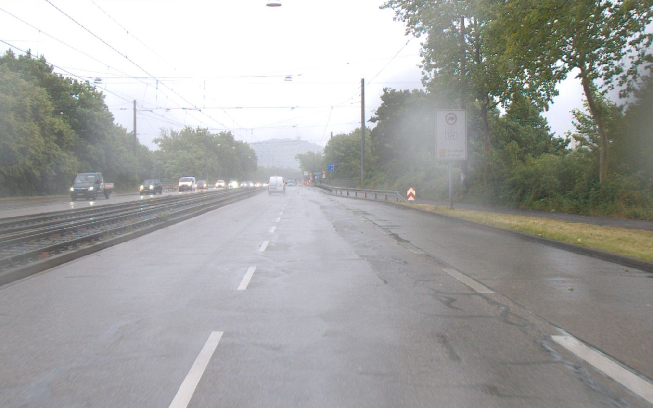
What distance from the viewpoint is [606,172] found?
34.3 meters

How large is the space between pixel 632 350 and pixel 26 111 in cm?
6979

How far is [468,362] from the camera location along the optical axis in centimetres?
679

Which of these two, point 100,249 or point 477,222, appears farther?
point 477,222

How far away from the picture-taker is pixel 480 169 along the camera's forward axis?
51.2 metres

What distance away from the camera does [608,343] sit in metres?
7.69

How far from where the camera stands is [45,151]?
71.8 meters

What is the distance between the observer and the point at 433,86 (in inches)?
1627

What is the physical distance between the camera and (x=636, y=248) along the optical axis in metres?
16.5

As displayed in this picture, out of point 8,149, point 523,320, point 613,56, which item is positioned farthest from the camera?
point 8,149

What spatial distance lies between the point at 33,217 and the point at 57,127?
45269 mm

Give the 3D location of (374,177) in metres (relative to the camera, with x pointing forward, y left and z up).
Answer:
(79.47, -4.87, 2.60)

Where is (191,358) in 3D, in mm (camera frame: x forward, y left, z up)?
(6743, 1165, -1270)

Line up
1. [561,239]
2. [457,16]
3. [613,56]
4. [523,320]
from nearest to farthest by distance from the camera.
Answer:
[523,320]
[561,239]
[613,56]
[457,16]

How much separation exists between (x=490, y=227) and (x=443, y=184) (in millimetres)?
28512

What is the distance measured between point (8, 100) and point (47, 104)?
978cm

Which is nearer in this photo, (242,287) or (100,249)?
(242,287)

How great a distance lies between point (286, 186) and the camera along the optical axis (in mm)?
76012

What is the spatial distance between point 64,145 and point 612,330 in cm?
7664

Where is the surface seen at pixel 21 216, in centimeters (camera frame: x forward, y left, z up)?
(3011, 1183, -48)

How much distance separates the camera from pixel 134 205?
148 feet

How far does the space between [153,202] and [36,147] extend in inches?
935

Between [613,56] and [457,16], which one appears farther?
[457,16]
